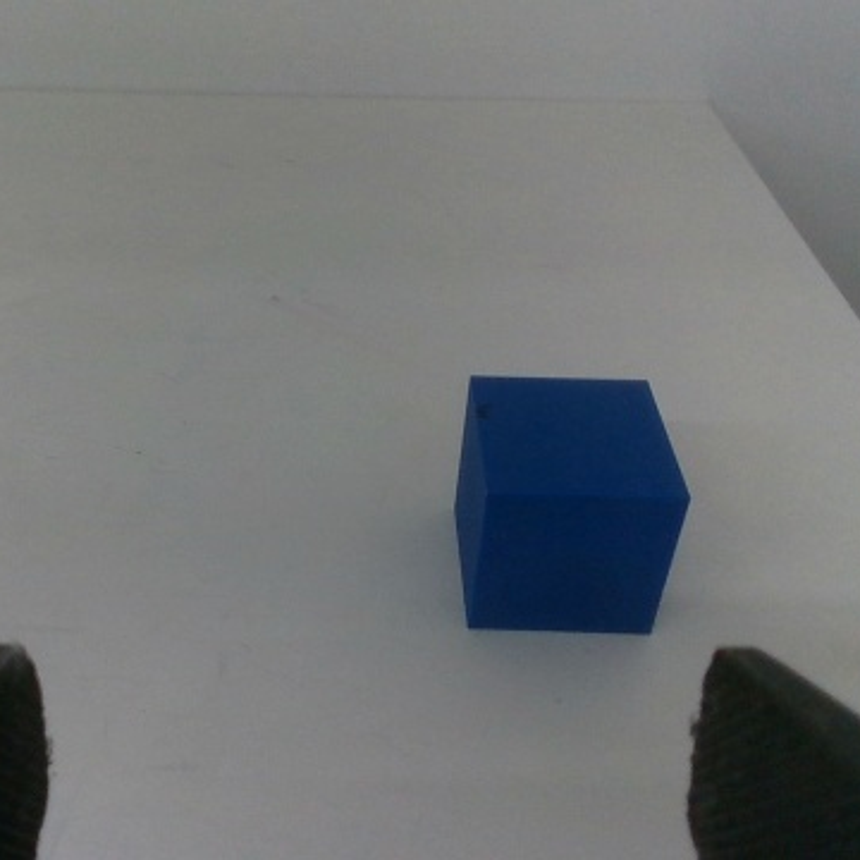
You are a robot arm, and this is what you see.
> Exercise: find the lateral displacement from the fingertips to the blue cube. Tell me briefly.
For the blue cube: 5.6cm to the right.
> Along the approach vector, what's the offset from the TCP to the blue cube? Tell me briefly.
The blue cube is 15.3cm ahead.
